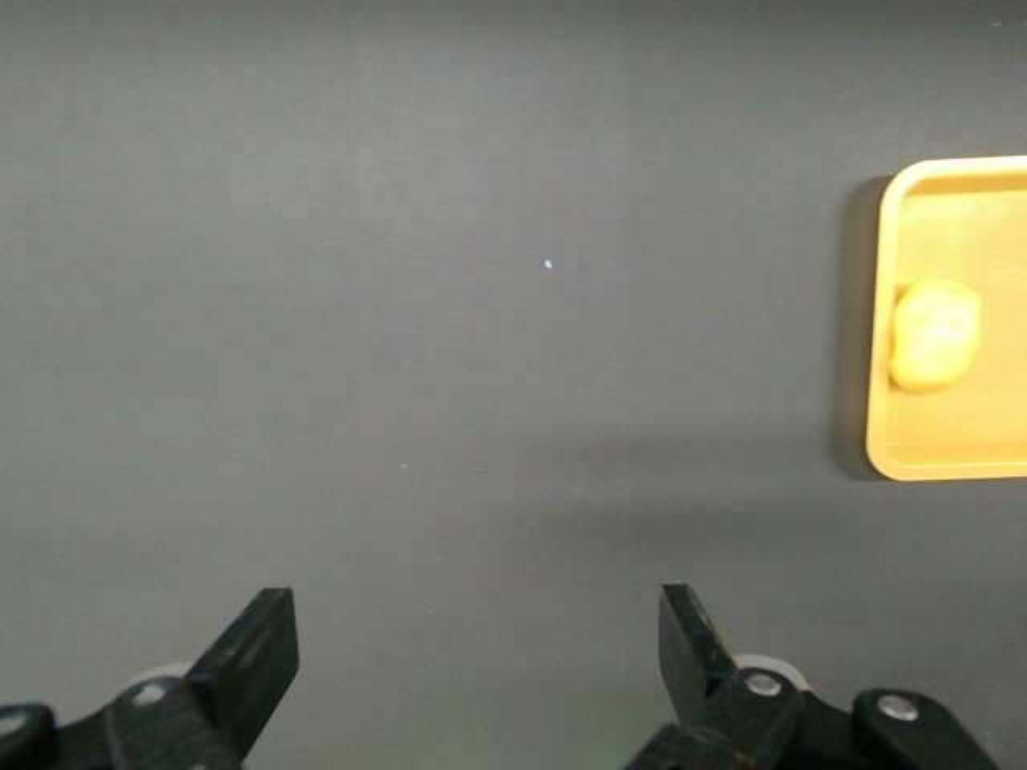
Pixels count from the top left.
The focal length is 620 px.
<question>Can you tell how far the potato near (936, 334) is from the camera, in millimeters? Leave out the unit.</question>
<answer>485</answer>
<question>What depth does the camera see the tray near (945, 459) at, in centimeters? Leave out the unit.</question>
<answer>53.4</answer>
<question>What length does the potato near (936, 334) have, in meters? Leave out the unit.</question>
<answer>0.091</answer>
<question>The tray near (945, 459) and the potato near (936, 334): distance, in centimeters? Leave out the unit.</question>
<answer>12.2</answer>
